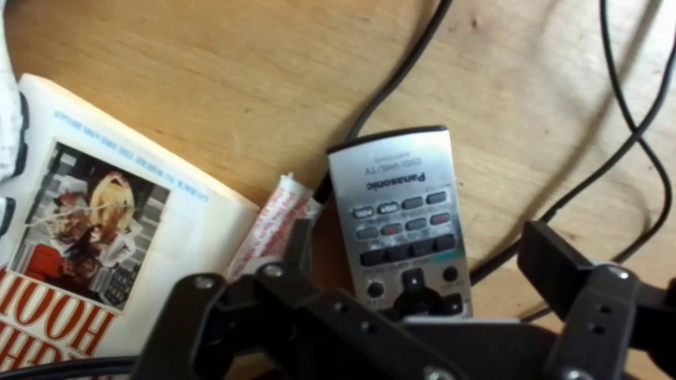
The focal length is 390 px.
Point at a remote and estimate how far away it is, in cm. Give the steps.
Pixel: (404, 216)
Opposite edges: (342, 236), (460, 220)
Size in the image = √((460 - 342)² + (236 - 220)²) = 119 px
Physical size ≈ 4.9 cm
Depth = focal length · physical size / size in the image = 390 · 4.9 / 119 = 16.1 cm
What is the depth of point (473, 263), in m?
0.195
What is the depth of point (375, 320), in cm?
8.7
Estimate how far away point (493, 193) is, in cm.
19.1
